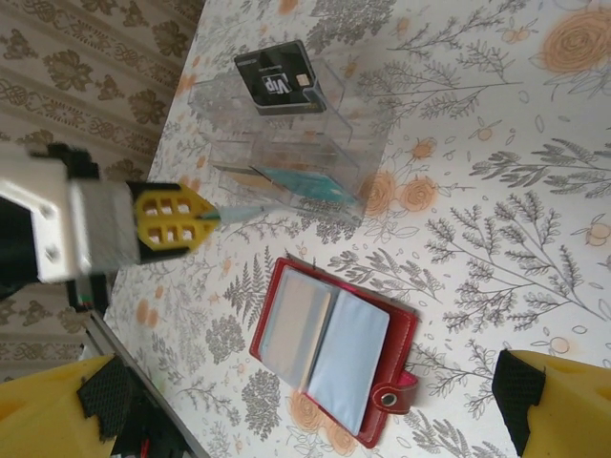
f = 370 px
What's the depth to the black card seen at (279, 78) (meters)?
0.30 meters

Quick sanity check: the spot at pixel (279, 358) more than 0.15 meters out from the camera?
yes

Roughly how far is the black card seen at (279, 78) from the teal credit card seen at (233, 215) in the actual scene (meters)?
0.12 meters

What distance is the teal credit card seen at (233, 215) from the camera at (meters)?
0.32 meters

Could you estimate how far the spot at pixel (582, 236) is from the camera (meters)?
0.22 meters

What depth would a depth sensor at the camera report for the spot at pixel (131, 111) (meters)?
0.70 meters

